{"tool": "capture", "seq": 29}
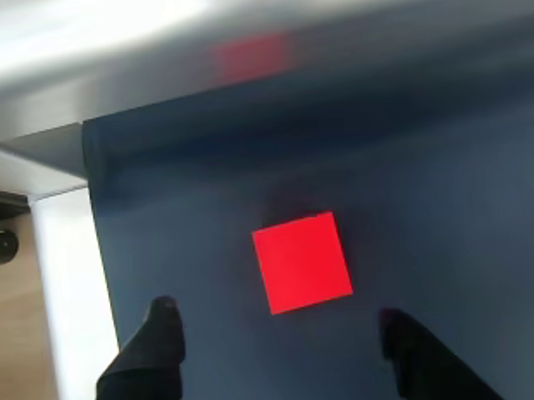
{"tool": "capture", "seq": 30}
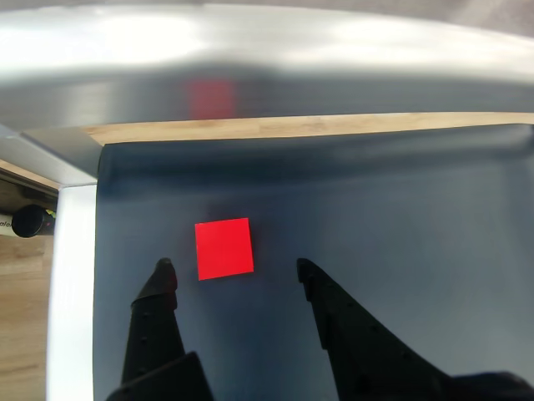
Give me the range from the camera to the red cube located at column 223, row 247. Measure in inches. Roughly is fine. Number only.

4

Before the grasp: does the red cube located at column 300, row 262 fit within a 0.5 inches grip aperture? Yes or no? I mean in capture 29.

no

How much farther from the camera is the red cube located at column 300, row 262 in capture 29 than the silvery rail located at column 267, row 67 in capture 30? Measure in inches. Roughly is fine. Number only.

3

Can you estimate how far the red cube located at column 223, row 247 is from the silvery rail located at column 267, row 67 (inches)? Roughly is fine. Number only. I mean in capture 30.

3

